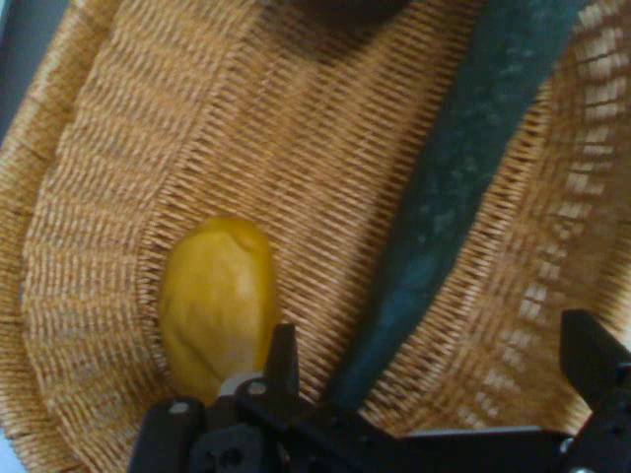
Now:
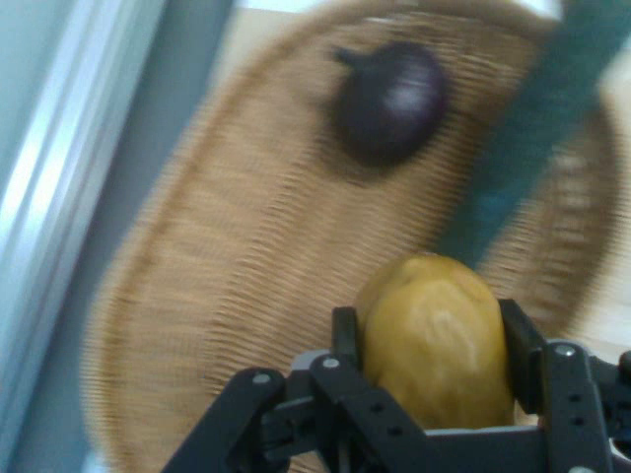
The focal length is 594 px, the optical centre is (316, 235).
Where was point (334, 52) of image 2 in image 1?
out of view
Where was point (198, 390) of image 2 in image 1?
[135, 336]
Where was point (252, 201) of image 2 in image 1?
[185, 86]
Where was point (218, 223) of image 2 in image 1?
[141, 115]
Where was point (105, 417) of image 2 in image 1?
[4, 376]
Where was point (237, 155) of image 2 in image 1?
[160, 22]
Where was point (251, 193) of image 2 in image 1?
[183, 75]
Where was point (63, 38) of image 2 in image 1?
out of view
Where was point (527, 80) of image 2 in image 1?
out of view
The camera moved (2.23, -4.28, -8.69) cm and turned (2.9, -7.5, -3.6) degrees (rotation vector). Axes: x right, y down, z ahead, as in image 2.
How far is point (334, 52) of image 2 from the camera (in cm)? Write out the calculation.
Match in image 1: out of view, so can't triangulate
Depth ≈ 39.7 cm
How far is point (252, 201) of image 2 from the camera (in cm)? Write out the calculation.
Match in image 1: (185, 86)
Lens distortion: small
Corrected for the turn = (185, 86) rotated by (-2.9, 7.5, 3.6) degrees = (274, 115)
Shift in y = 115 - 201 = -86 px
Pixels from centre = 115 - 235 = -120 px
Depth = (focal length * move down - pixels from centre * move ahead) / shift = (594 * (-4.28) - (-120) * (-8.69)) / (-86) = (-2542.32 - 1042.8) / (-86) = -3585.12 / (-86) = 41.7 cm
